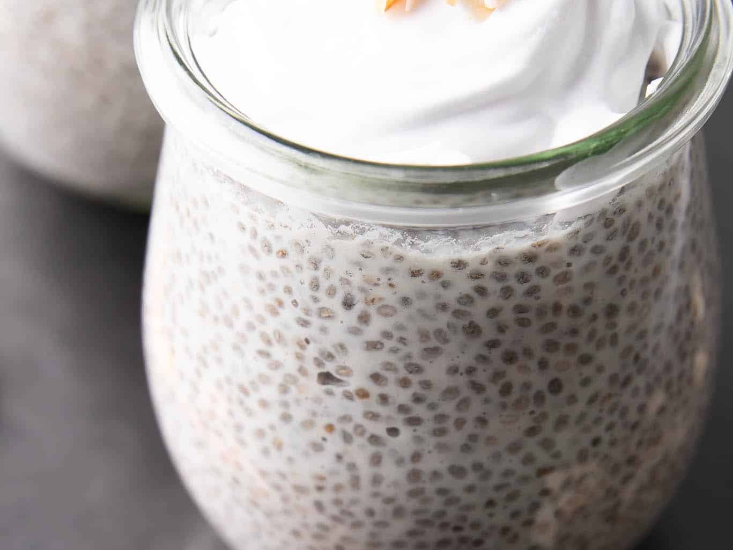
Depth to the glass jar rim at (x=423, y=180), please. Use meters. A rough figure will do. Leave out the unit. 0.26
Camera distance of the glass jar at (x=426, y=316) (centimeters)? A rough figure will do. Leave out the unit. 27
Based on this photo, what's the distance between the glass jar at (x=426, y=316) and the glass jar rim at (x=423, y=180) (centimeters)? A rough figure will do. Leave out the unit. 2
